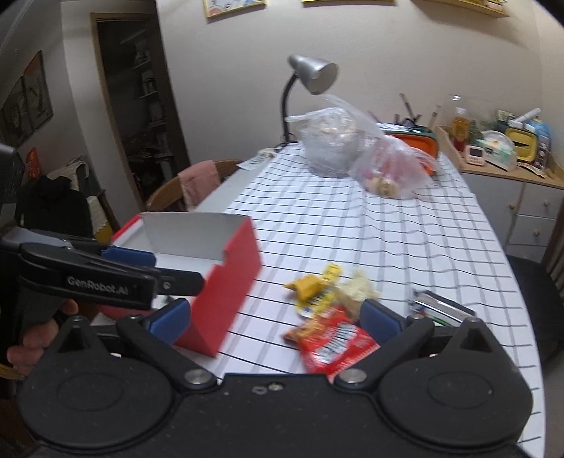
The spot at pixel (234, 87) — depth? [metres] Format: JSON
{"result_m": 1.069}
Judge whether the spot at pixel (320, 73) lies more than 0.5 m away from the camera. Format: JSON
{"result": true}
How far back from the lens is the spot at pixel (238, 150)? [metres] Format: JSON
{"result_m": 1.259}
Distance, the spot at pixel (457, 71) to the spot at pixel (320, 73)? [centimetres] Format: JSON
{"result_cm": 62.0}
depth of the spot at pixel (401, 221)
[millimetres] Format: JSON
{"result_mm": 538}
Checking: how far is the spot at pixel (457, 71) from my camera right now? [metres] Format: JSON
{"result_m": 0.711}
